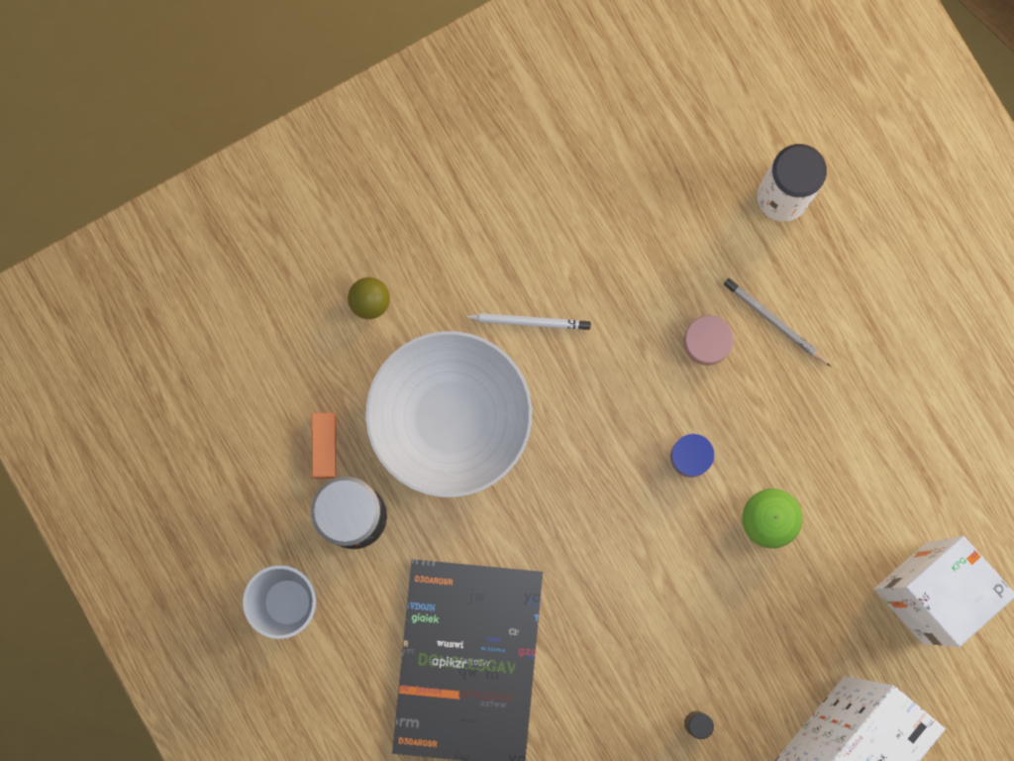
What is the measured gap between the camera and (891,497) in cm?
213.3

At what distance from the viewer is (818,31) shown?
7.170ft

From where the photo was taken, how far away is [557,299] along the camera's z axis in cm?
215.6

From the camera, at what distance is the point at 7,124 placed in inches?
121.68

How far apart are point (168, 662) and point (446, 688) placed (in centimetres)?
27.9

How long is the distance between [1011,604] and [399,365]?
2.160 ft

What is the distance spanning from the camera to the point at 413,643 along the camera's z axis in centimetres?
210.8

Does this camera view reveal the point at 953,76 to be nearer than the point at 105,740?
Yes

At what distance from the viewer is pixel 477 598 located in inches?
83.16

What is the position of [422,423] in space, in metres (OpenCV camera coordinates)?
(-0.086, 0.044, 2.139)

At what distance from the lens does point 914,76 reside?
218.0 centimetres

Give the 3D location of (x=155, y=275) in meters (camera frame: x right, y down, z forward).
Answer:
(-0.358, -0.107, 2.160)

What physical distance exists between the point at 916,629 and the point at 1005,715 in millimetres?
133

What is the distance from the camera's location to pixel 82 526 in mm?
2133

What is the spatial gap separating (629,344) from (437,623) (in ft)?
1.123

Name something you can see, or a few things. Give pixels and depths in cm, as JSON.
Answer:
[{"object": "cylinder", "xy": [708, 340], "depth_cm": 212.9}, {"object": "ball", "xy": [368, 298], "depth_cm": 211.4}]

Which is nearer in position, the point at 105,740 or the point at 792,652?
the point at 792,652
